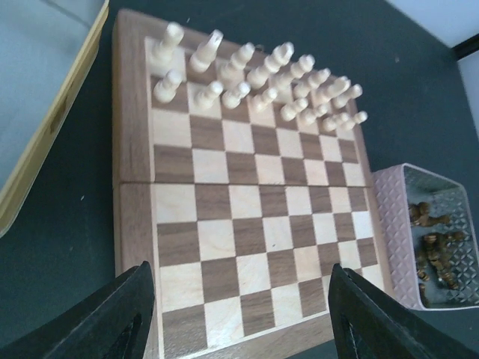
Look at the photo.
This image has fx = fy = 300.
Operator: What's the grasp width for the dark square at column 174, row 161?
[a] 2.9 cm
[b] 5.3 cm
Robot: [a] 2.9 cm
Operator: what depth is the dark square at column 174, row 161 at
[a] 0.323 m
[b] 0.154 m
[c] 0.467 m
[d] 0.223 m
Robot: [d] 0.223 m
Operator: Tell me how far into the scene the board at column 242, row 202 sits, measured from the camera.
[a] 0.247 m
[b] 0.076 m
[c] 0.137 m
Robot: [a] 0.247 m
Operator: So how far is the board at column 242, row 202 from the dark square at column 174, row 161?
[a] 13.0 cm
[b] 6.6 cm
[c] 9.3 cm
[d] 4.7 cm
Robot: [b] 6.6 cm
